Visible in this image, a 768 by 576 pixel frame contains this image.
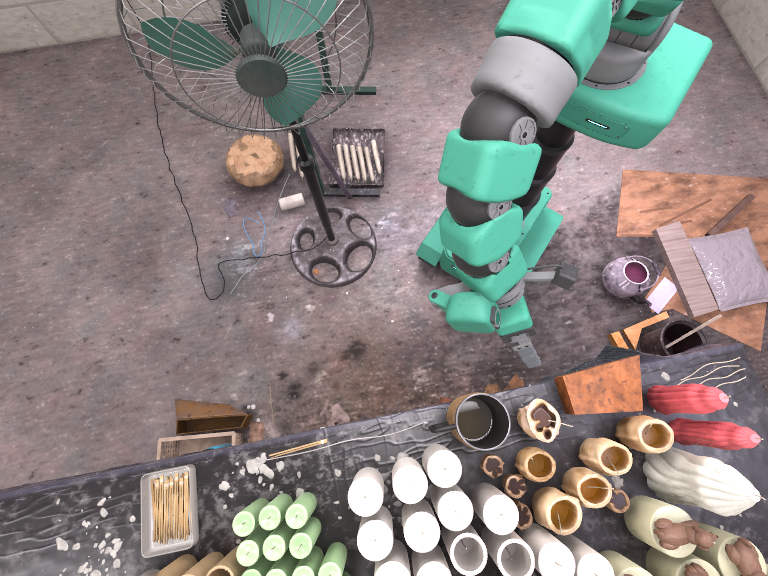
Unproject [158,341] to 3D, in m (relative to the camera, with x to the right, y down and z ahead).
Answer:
(-0.995, 0.236, 1.686)

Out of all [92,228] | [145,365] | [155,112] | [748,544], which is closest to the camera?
[748,544]

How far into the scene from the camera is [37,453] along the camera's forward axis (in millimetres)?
1558

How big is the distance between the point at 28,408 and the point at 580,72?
2.212 metres

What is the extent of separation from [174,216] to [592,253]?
6.585 ft

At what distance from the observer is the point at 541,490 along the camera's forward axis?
761 mm

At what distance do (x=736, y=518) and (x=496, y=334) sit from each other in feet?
3.195

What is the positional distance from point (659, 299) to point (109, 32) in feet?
10.526

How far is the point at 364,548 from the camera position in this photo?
2.175 feet

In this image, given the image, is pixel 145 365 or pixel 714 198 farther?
pixel 714 198

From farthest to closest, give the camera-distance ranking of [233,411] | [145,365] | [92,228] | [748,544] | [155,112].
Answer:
1. [155,112]
2. [92,228]
3. [145,365]
4. [233,411]
5. [748,544]

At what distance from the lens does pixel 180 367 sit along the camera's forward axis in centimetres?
165.3

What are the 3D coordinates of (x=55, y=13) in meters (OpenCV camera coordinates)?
(-1.744, -1.457, 2.028)

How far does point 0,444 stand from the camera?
61.75 inches

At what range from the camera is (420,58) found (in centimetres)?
213.1

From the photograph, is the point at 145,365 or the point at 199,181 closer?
the point at 145,365

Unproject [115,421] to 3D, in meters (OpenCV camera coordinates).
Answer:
(-1.118, 0.556, 1.591)

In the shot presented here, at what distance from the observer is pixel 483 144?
36.5 cm

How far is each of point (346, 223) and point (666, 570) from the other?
1.549 m

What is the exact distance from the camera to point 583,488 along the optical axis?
0.748 metres

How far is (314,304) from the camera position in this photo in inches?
68.06

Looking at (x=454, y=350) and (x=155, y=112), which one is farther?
(x=155, y=112)

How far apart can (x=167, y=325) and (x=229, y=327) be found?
0.915ft
